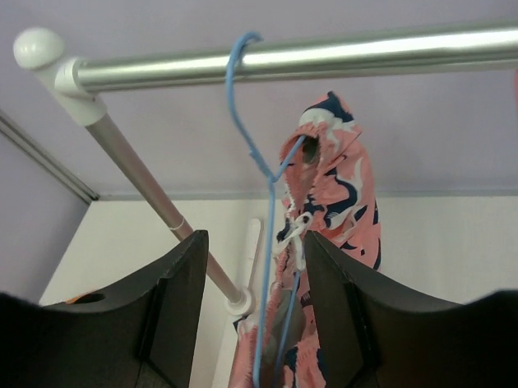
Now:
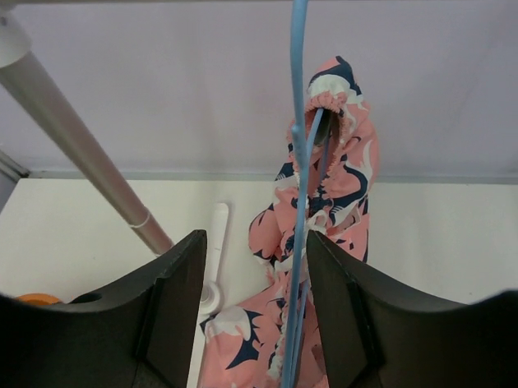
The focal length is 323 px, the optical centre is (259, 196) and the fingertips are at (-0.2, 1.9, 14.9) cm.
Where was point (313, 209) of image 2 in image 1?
[302, 211]
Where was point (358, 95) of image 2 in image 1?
[348, 122]
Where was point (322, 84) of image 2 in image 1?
[308, 116]
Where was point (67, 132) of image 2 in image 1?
[124, 162]
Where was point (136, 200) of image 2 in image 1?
[173, 209]
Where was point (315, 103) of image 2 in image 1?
[298, 132]
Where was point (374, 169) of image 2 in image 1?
[365, 181]
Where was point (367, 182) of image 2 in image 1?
[356, 192]
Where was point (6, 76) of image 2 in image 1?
[93, 128]
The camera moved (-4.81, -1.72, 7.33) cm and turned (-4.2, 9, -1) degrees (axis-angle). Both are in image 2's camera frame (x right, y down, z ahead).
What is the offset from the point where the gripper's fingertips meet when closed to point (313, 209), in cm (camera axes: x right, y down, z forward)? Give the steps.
Match in image 1: (302, 211)
Lens distortion: small
Corrected for the turn = (302, 211) rotated by (4.2, -9, 1) degrees = (251, 188)
Parallax in x = 251 - 313 = -62 px
Pixels from centre = 251 - 259 = -8 px
Depth = (focal length · move right - pixels from centre · move ahead) / parallax = (323 · (-4.81) - (-8) · 7.33) / (-62) = (-1553.63 - (-58.64)) / (-62) = -1494.99 / (-62) = 24.1 cm
Right of the camera = (x - centre x) · depth / focal length = (313 - 259) · 24.1 / 323 = 4.0 cm
Down from the camera = (y - centre y) · depth / focal length = (209 - 196) · 24.1 / 323 = 1.0 cm
From the fingertips = (right, down, depth) - fingertips = (4.0, 1.0, 24.1) - (-0.2, 1.9, 14.9) = (4.2, -0.9, 9.2) cm
If I closed now, would that point be between the fingertips? no
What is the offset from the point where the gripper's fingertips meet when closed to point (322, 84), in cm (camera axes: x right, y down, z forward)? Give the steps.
Match in image 1: (308, 116)
Lens distortion: small
Corrected for the turn = (308, 116) rotated by (4.2, -9, 1) degrees = (259, 92)
Parallax in x = 259 - 322 = -63 px
Pixels from centre = 259 - 259 = 0 px
Depth = (focal length · move right - pixels from centre · move ahead) / parallax = (323 · (-4.81) - 0 · 7.33) / (-63) = (-1553.63 - 0) / (-63) = -1553.63 / (-63) = 24.7 cm
Right of the camera = (x - centre x) · depth / focal length = (322 - 259) · 24.7 / 323 = 4.8 cm
Down from the camera = (y - centre y) · depth / focal length = (84 - 196) · 24.7 / 323 = -8.6 cm
From the fingertips = (right, down, depth) - fingertips = (4.8, -8.6, 24.7) - (-0.2, 1.9, 14.9) = (5.0, -10.5, 9.8) cm
If I closed now, would that point be between the fingertips? no
